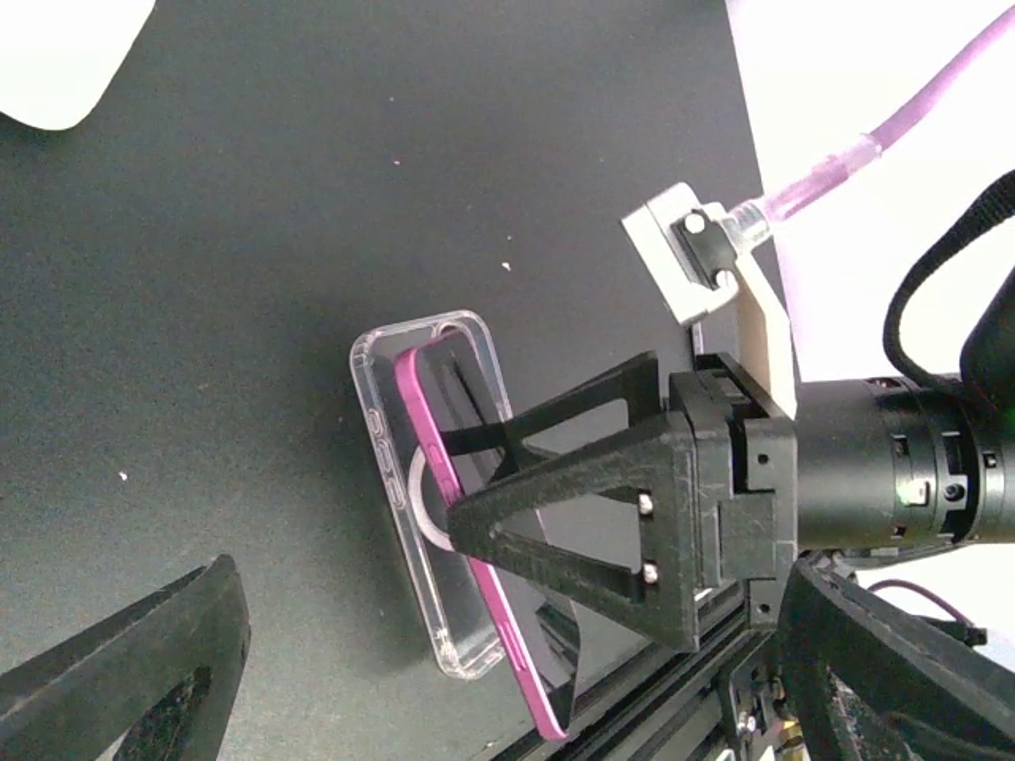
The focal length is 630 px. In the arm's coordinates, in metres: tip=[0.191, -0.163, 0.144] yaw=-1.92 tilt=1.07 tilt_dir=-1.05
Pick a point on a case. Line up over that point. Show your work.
Case: pixel (463, 634)
Where the gripper would land: (156, 580)
Offset right in the picture ≈ 0.128 m
Offset up in the picture ≈ -0.022 m
Picture right, in the arm's axes = (cos(yaw), sin(yaw)) = (cos(-1.92), sin(-1.92)) = (-0.342, -0.940)
Picture up, in the arm's axes = (-sin(yaw), cos(yaw)) = (0.940, -0.342)
Move = offset right · picture right + offset up · picture up = 0.128 · (-0.342, -0.940) + (-0.022) · (0.940, -0.342) = (-0.064, -0.113) m
New position = tip + move = (0.191, -0.163) + (-0.064, -0.113) = (0.127, -0.276) m
Length of the move = √((-0.064)² + (-0.113)²) = 0.130 m
Already lined up (within 0.02 m)? 0.130 ≥ 0.02, so no
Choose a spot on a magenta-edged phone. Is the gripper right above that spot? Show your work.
Magenta-edged phone: pixel (441, 384)
Where the gripper would land: (156, 580)
Offset right in the picture ≈ 0.070 m
Offset up in the picture ≈ 0.068 m
Picture right, in the arm's axes = (cos(yaw), sin(yaw)) = (cos(-1.92), sin(-1.92)) = (-0.342, -0.940)
Picture up, in the arm's axes = (-sin(yaw), cos(yaw)) = (0.940, -0.342)
Move = offset right · picture right + offset up · picture up = 0.070 · (-0.342, -0.940) + 0.068 · (0.940, -0.342) = (0.040, -0.089) m
New position = tip + move = (0.191, -0.163) + (0.040, -0.089) = (0.231, -0.252) m
Length of the move = √(0.040² + (-0.089)²) = 0.098 m
Lined up (within 0.02 m)? 0.098 ≥ 0.02, so no
